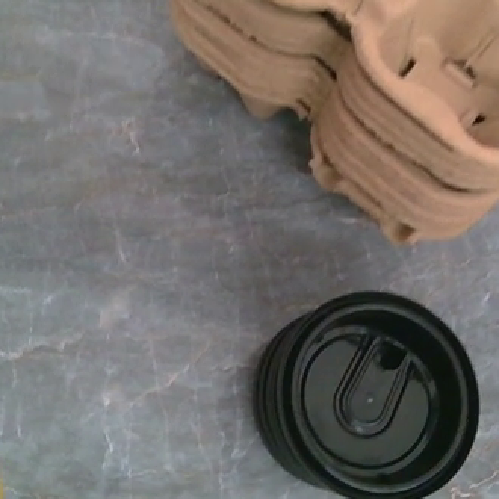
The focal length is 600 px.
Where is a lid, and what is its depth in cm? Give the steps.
Position in the image: (378, 377)
Opposite edges: (283, 399), (477, 399)
Size in pixels = 477 - 283 = 194 px
True size ≈ 8.7 cm
Distance from the camera = focal length · true size / size in pixels = 600 · 8.7 / 194 = 26.9 cm
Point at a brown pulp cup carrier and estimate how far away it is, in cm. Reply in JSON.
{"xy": [436, 74], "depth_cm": 31.1}
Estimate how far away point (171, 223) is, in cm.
33.2
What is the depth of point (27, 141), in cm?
32.5
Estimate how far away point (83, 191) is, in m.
0.324
